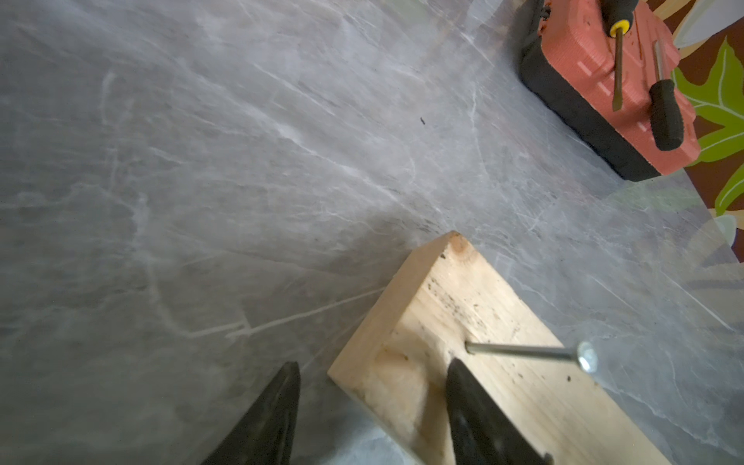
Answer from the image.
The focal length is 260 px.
Question: In the direction the gripper is pointing, how far off is the tool case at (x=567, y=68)? A rough figure will do.
Answer: 9 inches.

Question: Using the camera on the wrist, should the hand be nudged up or down to point right at the tool case?
Answer: Up.

Question: Figure out whether the tool case lies left or right of the hand.
Answer: Right.

Question: What's the forward offset of the wooden block from the fingertips along the tool axis? A rough figure will do.
Answer: 1 inch.

Question: aim check on the wooden block, tolerance 0.58 inches
Answer: No.

